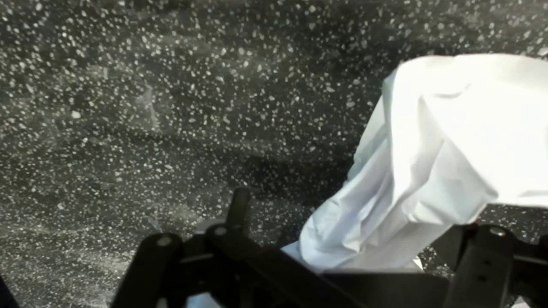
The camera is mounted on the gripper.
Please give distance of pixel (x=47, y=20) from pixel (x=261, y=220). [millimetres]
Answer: My estimate is 153 millimetres.
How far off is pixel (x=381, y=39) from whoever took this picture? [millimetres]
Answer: Estimated at 133 millimetres.
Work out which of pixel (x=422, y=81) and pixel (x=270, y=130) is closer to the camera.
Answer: I'd say pixel (x=422, y=81).
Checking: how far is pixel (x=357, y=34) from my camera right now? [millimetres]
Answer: Roughly 133 millimetres from the viewpoint.
